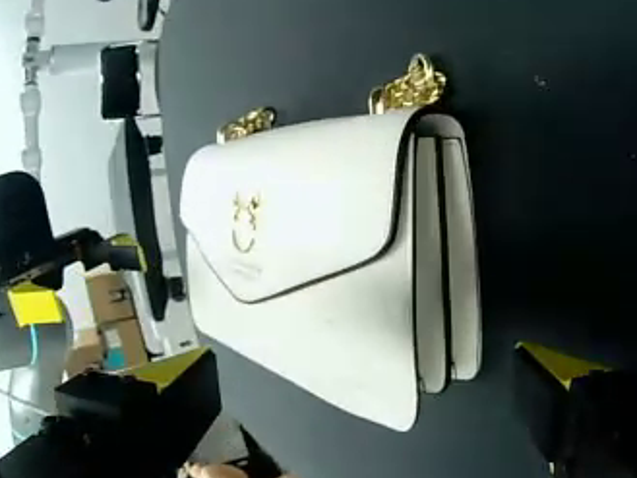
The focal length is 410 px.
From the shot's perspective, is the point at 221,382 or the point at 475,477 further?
the point at 221,382

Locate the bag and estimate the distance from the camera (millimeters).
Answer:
(332,252), 166 millimeters

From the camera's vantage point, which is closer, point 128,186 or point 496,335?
point 496,335

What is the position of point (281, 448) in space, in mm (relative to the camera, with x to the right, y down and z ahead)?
(-52, 266, 474)

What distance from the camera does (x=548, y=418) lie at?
81 mm

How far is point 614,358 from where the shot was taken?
0.13 meters

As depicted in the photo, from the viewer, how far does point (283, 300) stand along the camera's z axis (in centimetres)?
20.3

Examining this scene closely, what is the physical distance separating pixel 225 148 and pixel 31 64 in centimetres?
211.6

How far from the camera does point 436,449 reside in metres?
0.23

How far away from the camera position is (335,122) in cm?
16.7

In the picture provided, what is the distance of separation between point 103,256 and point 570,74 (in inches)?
13.80

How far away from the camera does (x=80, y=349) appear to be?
6.911 ft

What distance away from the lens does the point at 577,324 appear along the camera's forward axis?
0.457 ft

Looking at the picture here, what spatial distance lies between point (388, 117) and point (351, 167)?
0.078 feet

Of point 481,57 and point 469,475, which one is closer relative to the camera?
point 481,57

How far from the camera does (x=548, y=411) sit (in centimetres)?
8.1

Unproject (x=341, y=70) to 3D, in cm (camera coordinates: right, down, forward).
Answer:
(1.3, -10.3, 23.7)

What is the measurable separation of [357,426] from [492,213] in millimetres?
216
